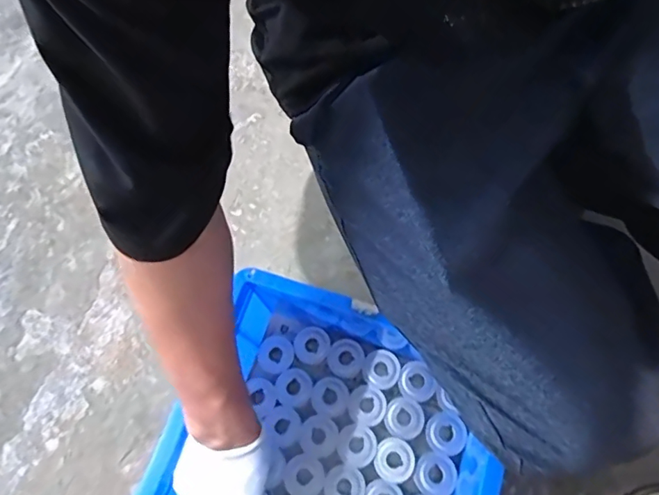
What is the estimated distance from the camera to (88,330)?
665 millimetres

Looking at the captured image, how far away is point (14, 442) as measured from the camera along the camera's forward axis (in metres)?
0.617

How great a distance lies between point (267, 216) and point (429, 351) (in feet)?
1.307

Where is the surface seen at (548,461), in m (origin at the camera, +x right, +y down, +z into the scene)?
(0.152, 0.149, 0.341)

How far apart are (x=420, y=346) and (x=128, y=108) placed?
0.254 metres

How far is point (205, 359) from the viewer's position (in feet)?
1.314

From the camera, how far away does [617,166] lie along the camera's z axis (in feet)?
1.299

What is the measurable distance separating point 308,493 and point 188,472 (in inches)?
6.01

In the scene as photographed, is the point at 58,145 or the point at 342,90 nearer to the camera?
the point at 342,90

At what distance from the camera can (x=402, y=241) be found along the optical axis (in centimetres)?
34.2

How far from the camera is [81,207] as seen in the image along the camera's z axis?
734 mm

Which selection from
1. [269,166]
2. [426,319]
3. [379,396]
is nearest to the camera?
[426,319]

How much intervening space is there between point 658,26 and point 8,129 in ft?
2.877

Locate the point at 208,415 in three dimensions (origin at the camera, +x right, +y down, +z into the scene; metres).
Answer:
(-0.102, 0.141, 0.416)

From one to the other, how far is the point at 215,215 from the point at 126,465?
39.7cm

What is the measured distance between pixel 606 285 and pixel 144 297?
345mm

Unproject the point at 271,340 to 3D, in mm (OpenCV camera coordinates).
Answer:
(-73, 117, 623)

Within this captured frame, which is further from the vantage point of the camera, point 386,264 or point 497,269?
point 386,264

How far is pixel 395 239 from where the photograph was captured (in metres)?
0.349

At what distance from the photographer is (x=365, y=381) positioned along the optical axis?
58.8cm

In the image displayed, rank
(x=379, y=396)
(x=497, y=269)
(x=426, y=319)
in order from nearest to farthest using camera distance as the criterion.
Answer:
(x=497, y=269) → (x=426, y=319) → (x=379, y=396)

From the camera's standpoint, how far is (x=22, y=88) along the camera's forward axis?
818mm

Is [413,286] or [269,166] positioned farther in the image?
[269,166]
